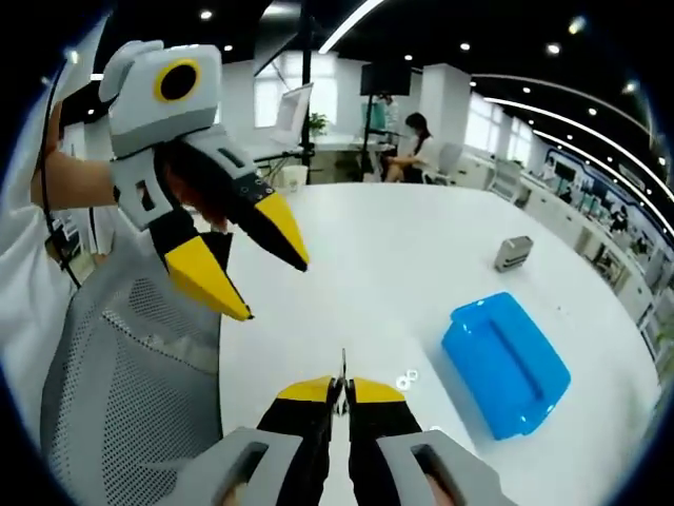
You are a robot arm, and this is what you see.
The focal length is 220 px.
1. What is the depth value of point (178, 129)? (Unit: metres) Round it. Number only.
0.10
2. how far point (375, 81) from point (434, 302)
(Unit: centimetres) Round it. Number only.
186
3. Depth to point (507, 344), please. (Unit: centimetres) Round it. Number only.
23
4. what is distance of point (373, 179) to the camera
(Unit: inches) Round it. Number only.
88
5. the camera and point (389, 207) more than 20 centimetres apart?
Yep.
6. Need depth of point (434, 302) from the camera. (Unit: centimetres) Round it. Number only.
31
